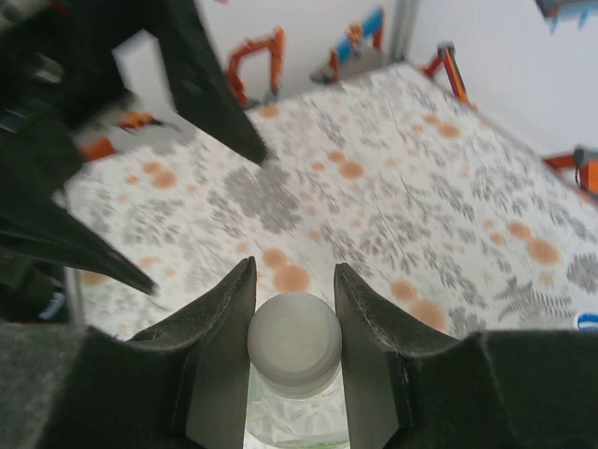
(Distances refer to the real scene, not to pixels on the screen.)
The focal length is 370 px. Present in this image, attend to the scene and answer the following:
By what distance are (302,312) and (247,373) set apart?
26mm

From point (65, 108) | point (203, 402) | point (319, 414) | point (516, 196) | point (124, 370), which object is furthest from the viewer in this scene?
point (516, 196)

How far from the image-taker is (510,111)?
653 millimetres

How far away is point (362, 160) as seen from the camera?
0.612 meters

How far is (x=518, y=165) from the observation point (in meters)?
0.593

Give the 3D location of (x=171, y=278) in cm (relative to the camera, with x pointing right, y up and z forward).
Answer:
(-17.1, -7.3, 48.5)

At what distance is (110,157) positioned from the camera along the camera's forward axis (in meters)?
0.638

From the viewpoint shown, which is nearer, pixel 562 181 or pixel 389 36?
pixel 562 181

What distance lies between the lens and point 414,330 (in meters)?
0.079

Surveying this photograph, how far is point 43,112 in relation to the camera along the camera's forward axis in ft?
0.552

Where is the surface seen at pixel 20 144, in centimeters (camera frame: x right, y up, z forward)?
(-12.7, 3.5, 16.5)

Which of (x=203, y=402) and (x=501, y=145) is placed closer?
(x=203, y=402)

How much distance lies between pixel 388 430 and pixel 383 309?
0.031 meters

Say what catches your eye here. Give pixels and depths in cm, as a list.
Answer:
- cap (294, 344): 11.7 cm

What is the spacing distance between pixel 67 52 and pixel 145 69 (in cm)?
51.3

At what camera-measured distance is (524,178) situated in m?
0.575

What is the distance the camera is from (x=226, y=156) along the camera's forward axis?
2.065 ft

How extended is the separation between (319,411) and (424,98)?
59.5 centimetres
